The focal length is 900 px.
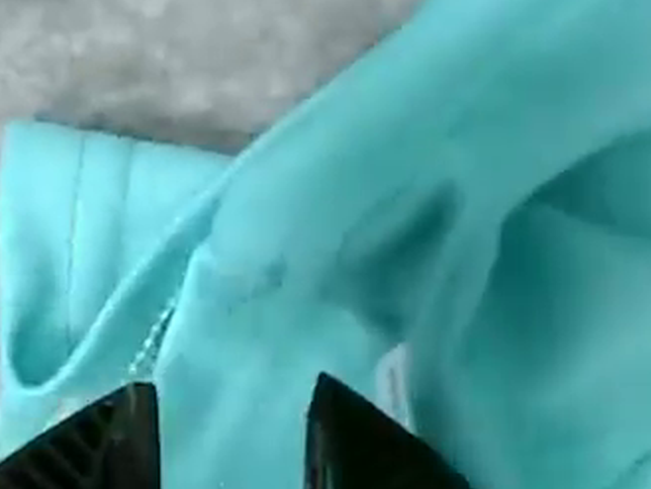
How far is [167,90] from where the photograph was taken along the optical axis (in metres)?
0.138

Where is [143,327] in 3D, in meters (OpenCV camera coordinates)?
(-0.030, 0.014, 0.147)

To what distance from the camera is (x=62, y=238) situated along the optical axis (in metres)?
0.144

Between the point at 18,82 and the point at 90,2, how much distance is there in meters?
0.018

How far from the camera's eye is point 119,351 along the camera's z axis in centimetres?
14.9

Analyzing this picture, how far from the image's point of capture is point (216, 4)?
0.430ft

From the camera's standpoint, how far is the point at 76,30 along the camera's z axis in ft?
0.434

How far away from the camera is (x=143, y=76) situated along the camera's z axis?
137mm

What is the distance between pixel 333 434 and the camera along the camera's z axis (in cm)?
11.7

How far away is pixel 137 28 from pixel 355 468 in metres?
0.071

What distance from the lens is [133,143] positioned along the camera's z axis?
0.141 metres

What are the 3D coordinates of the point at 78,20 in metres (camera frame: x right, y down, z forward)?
(-0.037, -0.033, 0.131)

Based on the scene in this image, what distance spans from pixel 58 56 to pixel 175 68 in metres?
0.018

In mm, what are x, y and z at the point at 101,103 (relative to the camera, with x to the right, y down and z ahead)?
(-35, -22, 139)

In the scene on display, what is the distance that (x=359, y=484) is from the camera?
10.6 cm
